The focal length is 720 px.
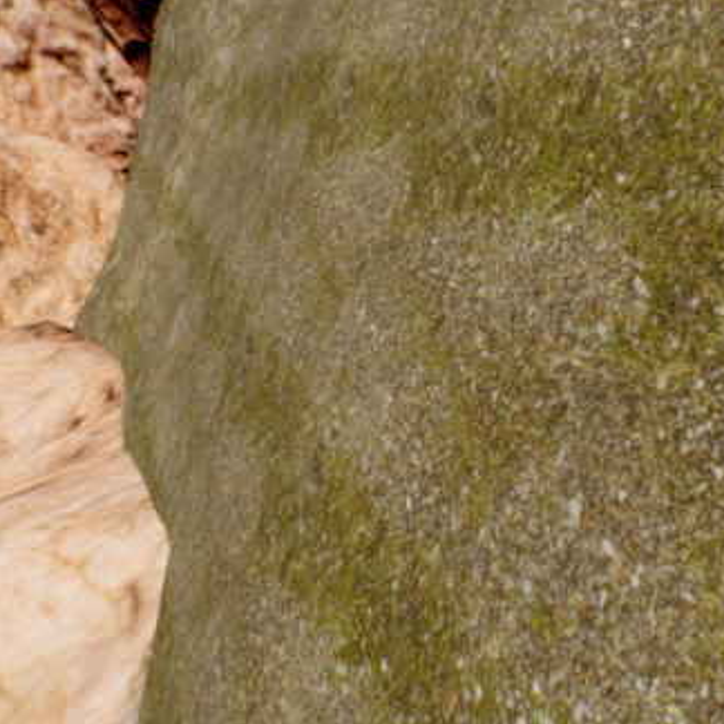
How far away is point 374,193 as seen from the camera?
6541 mm

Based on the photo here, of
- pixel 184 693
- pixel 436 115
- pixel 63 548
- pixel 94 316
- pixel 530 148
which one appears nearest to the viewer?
pixel 530 148

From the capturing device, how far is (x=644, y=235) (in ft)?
11.3

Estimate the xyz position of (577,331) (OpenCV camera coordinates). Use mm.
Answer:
(1163, -162, 3655)

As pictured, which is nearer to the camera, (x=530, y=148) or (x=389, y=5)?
(x=530, y=148)

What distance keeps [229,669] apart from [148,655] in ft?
10.3

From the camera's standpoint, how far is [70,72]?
54.8m

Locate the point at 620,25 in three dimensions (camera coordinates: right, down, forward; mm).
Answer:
(1577, -2050, 4054)

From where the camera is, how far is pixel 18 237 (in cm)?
2578

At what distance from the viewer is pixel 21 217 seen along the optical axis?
2612 centimetres

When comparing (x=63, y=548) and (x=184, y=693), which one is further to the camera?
(x=63, y=548)

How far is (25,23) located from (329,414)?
190 feet

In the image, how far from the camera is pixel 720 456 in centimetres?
271

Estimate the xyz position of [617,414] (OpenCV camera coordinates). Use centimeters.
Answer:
(123, 25, 326)

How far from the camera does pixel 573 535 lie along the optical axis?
329cm

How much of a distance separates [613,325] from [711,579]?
1.34 m

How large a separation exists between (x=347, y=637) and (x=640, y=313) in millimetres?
2808

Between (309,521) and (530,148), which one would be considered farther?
(309,521)

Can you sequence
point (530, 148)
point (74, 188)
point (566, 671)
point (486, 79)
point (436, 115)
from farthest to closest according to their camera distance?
point (74, 188), point (436, 115), point (486, 79), point (530, 148), point (566, 671)

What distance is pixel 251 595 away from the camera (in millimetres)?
6145

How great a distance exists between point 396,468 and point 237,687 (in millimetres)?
2330

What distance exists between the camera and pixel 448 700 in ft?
12.2

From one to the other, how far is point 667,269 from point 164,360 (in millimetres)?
12079
